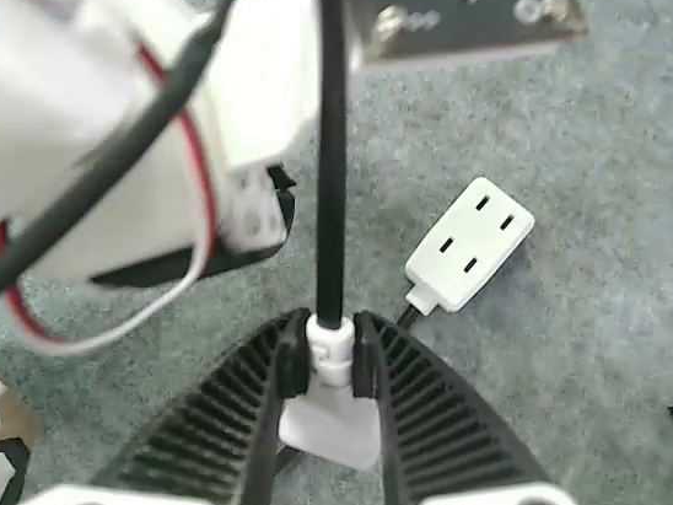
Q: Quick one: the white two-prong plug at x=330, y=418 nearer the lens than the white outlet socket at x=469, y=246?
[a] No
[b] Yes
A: b
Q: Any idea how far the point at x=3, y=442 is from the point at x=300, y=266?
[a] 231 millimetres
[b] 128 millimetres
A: b
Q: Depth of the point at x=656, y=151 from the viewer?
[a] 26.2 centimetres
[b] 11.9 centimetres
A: a
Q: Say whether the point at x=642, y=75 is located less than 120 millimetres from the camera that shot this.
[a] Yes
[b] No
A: b
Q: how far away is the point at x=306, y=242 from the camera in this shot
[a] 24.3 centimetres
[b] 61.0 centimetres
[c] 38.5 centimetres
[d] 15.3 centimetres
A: a
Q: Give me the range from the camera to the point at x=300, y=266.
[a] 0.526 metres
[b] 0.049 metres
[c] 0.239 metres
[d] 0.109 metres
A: c
